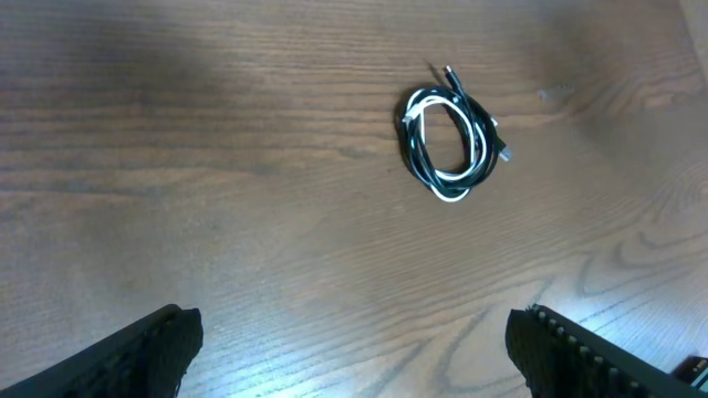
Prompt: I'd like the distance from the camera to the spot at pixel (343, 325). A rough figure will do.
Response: about 30 centimeters

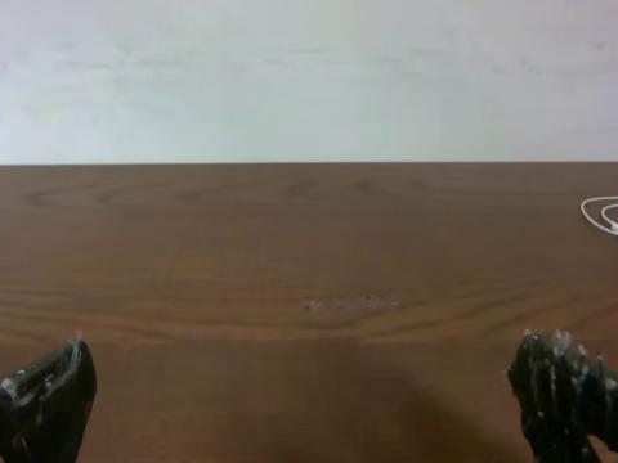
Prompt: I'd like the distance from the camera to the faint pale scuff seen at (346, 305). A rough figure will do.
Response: about 36 centimeters

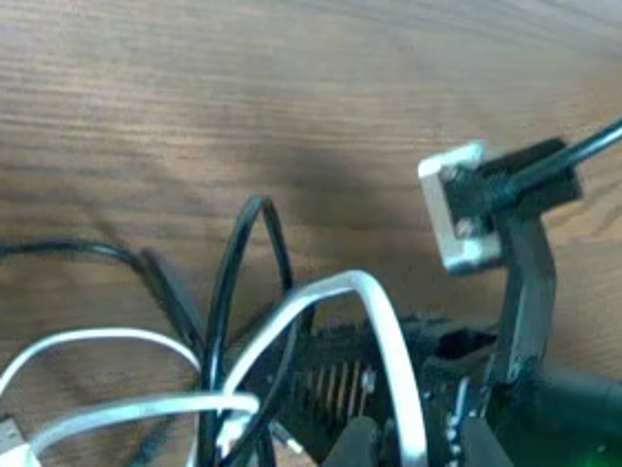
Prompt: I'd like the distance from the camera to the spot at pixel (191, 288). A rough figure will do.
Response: about 38 centimeters

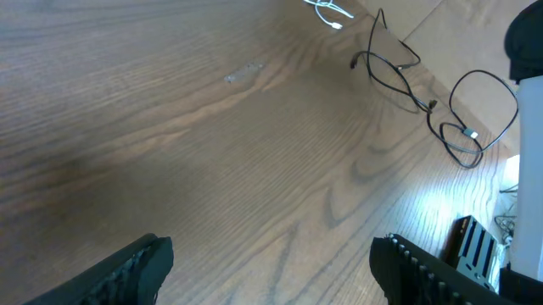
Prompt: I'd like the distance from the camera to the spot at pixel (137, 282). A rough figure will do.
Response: about 8 centimeters

